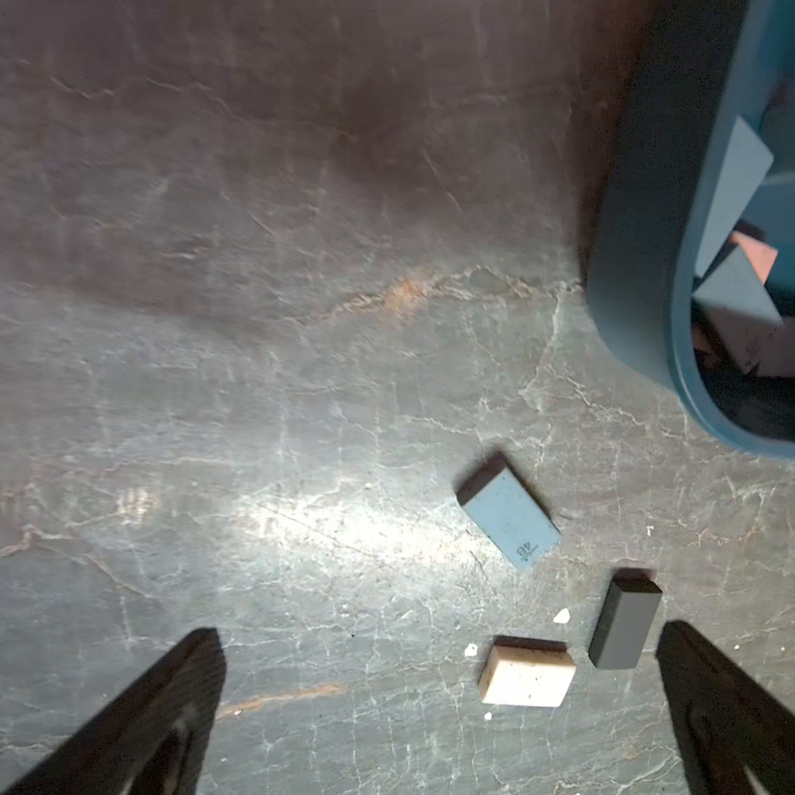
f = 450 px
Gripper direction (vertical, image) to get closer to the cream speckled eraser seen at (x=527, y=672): down.
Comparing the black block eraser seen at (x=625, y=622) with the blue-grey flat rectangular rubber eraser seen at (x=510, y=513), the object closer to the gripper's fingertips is the blue-grey flat rectangular rubber eraser.
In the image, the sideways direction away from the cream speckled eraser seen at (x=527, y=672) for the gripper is left.
